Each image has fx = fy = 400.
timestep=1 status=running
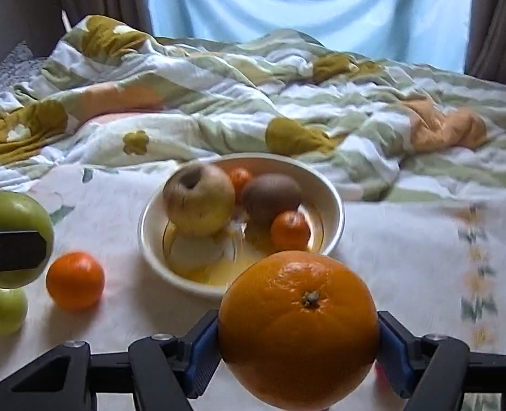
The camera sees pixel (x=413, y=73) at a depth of 111.3 cm.
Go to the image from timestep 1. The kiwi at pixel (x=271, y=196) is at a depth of 38.4 cm.
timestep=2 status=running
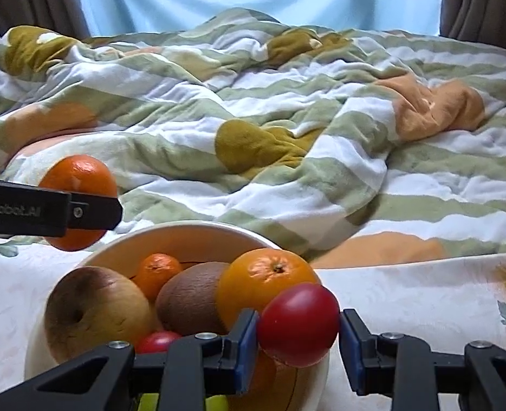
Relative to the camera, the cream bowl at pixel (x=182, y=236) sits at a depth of 28.9 cm.
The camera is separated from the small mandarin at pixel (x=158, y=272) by 26.1 cm.
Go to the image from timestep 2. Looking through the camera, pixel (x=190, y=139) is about 68.1 cm away.
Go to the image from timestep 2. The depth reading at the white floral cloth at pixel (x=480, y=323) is 23.0 cm.
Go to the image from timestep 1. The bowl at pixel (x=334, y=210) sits 38.2 cm from the camera.
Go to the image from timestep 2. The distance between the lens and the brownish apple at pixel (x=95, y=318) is 20.6 cm.
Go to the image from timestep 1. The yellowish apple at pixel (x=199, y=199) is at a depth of 36.1 cm.
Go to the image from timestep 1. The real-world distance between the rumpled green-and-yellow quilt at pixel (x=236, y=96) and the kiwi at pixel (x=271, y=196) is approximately 66.1 cm.
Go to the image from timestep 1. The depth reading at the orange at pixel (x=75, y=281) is 32.7 cm.
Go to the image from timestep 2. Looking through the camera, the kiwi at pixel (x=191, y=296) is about 23.0 cm away.
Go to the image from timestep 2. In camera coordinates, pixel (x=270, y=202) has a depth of 51.4 cm.
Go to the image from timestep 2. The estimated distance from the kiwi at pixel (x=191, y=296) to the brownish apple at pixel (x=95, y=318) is 5.7 cm.
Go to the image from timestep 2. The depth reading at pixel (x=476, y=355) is 7.8 cm.
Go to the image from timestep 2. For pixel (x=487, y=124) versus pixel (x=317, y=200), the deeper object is pixel (x=487, y=124).
